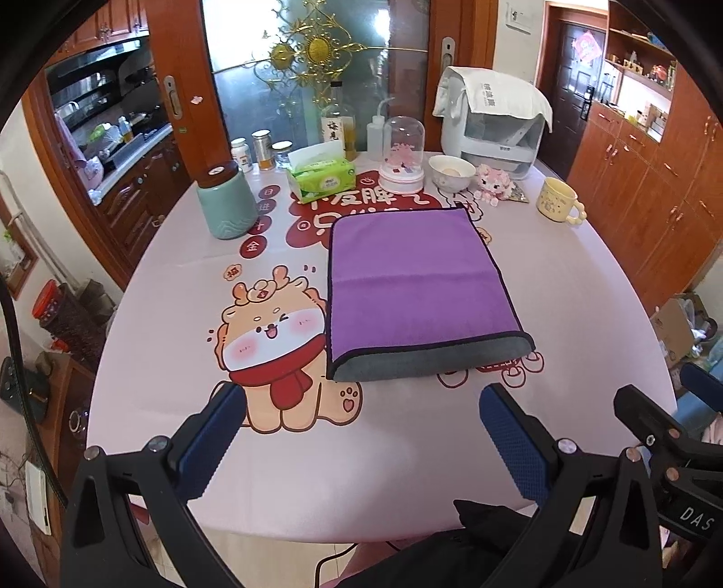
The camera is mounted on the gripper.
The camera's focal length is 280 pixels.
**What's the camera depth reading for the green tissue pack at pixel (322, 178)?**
0.544 meters

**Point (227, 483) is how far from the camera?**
0.265 meters

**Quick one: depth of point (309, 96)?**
0.625 meters

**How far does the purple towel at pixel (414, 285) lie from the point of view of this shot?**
0.430 meters

